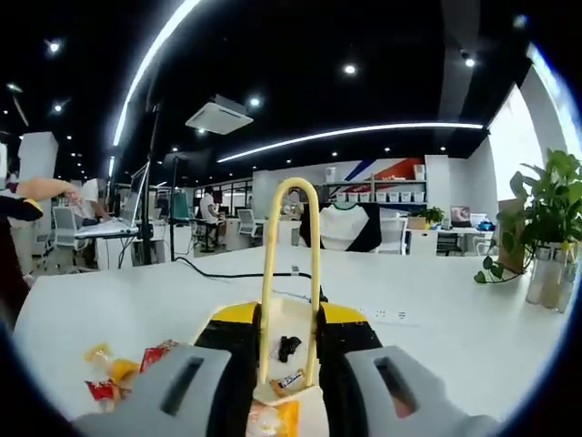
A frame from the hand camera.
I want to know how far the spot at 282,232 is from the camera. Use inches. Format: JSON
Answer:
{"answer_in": 137.1}
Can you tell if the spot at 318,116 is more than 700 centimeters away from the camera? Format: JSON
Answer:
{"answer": false}
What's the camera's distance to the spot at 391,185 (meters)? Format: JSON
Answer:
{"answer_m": 4.355}
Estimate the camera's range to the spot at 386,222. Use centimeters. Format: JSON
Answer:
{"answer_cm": 201.9}
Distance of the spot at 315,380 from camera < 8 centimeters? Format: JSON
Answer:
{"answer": false}
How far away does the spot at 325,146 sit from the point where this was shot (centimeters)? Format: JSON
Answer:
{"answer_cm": 489.2}
